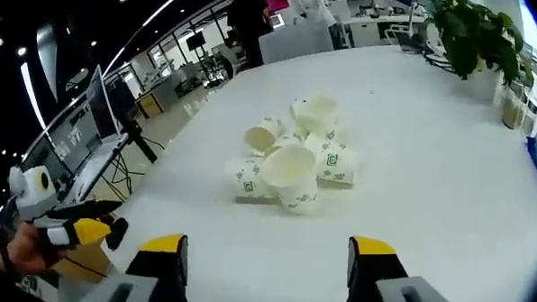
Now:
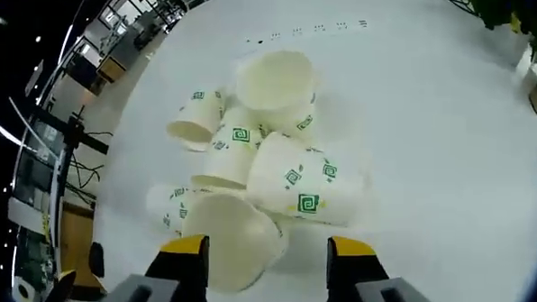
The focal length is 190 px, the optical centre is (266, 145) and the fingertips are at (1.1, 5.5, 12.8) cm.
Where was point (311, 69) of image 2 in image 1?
[337, 106]
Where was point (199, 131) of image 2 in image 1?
[266, 138]
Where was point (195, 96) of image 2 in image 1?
[266, 118]
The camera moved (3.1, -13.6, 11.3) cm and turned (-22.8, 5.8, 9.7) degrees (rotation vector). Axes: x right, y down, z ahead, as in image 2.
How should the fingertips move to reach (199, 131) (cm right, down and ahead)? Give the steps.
Match in image 1: (266, 138)
Lens distortion: small
With the camera's turn undone = (266, 138) rotated by (22.8, -5.8, -9.7) degrees = (237, 59)
Parallax in y = 59 - 131 = -72 px
Pixels from centre = 59 - 145 = -86 px
Depth = (focal length · move down - pixels from centre · move ahead) / parallax = (190 · (-13.6) - (-86) · 11.3) / (-72) = (-2584 - (-971.8)) / (-72) = -1612.2 / (-72) = 22.4 cm
Right of the camera ≈ -8.3 cm
Down from the camera ≈ -1.7 cm
Offset = (right, down, depth) - fingertips = (-8.3, -1.7, 22.4) - (1.1, 5.5, 12.8) = (-9.4, -7.2, 9.6) cm
Between the fingers? no
